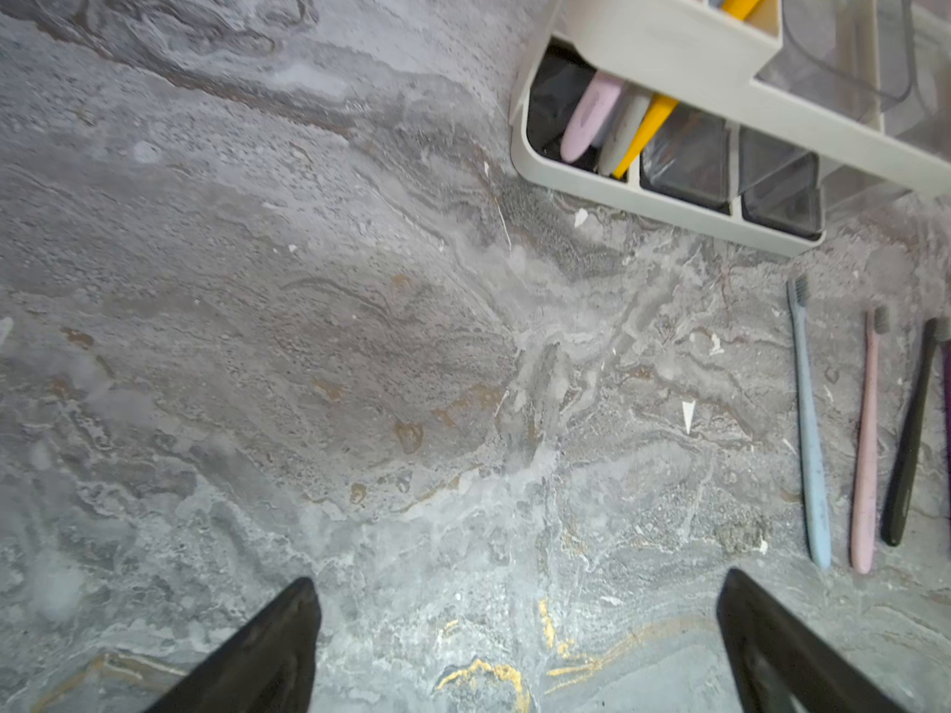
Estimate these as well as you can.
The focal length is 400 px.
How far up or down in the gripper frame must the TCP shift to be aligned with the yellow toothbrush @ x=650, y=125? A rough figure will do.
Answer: 95mm up
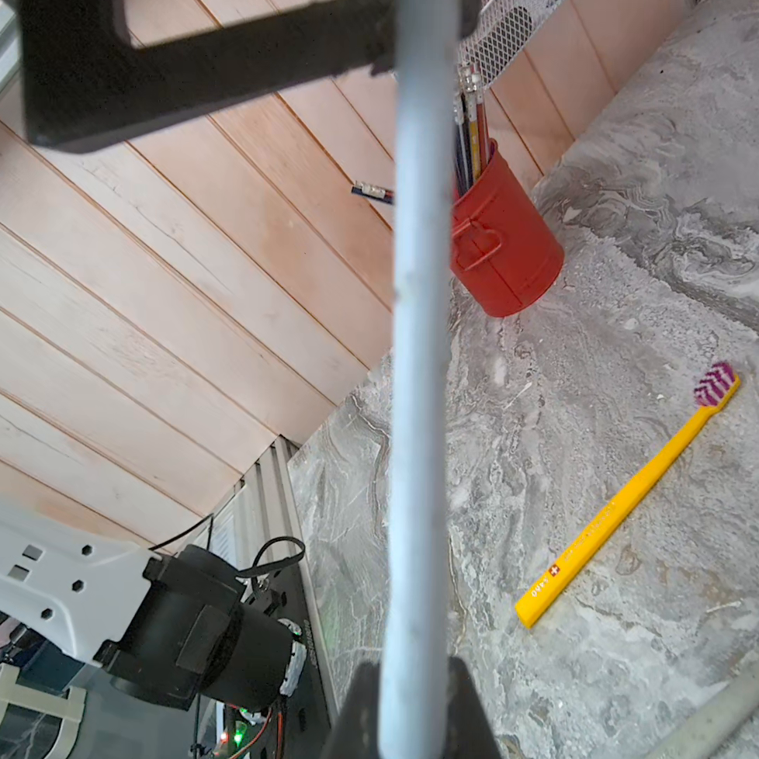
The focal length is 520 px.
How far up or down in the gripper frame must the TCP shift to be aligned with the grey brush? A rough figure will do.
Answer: 139mm down
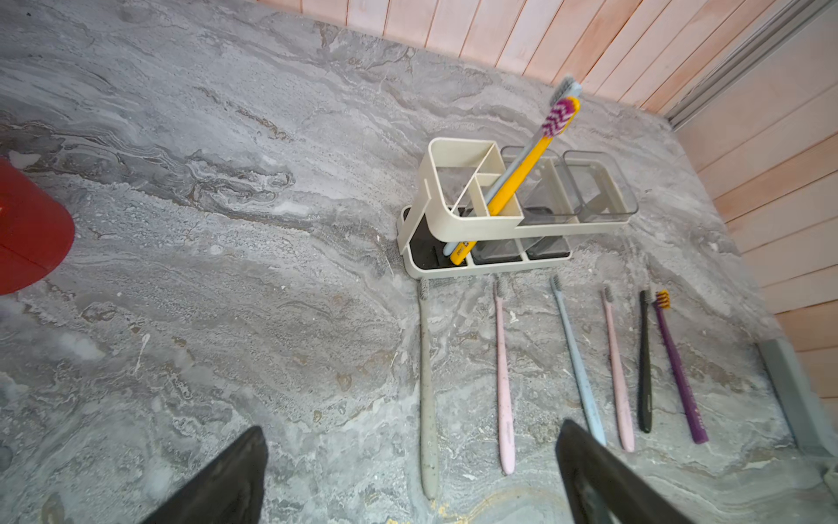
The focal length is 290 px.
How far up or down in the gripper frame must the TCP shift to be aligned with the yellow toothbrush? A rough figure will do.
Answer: 89mm up
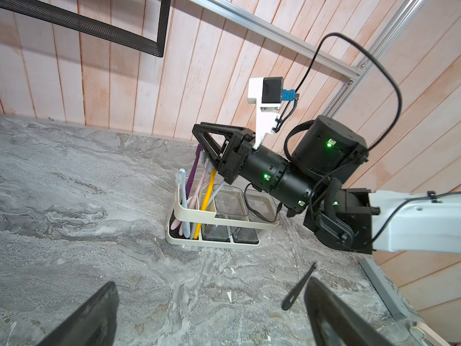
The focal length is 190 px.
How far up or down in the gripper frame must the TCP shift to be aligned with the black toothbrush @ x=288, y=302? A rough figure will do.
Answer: 313mm down
